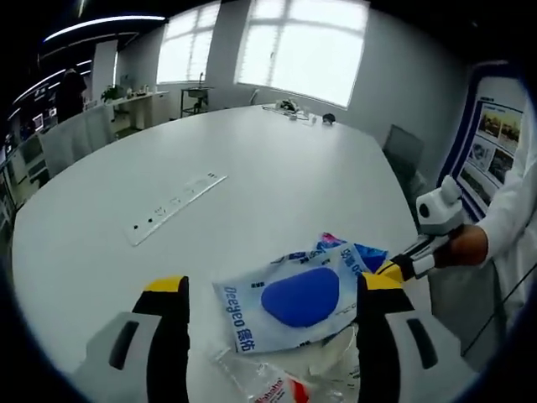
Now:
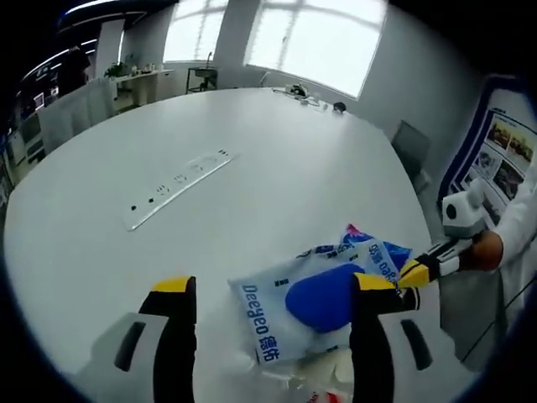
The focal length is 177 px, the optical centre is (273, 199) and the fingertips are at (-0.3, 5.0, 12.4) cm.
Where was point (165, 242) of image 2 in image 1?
[163, 254]
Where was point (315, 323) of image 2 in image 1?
[289, 320]
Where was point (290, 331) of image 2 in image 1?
[265, 326]
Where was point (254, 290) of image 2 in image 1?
[234, 291]
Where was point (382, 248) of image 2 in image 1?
[354, 251]
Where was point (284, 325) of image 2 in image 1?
[259, 320]
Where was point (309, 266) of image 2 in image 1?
[282, 270]
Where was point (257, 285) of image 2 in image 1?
[236, 287]
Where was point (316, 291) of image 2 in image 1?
[288, 292]
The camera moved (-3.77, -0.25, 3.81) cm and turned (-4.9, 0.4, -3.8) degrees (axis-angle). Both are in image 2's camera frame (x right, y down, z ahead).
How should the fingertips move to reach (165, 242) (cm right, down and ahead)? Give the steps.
In image 1: (163, 254)
Lens distortion: too large to triangulate
Estimated depth ≈ 19.9 cm
Right of the camera ≈ -14.3 cm
Down from the camera ≈ 5.6 cm
Offset = (right, down, depth) − fingertips = (-14.3, 5.6, 19.9) − (-0.3, 5.0, 12.4) = (-14.0, 0.6, 7.5) cm
Would closing now pinch that exact spot? no
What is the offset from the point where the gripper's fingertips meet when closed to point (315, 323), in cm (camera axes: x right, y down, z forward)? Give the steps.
In image 1: (289, 320)
Lens distortion: too large to triangulate
Estimated depth ≈ 15.2 cm
Right of the camera ≈ 4.6 cm
Down from the camera ≈ 13.3 cm
Offset = (right, down, depth) − fingertips = (4.6, 13.3, 15.2) − (-0.3, 5.0, 12.4) = (4.9, 8.3, 2.8) cm
Would closing now pinch that exact spot? no
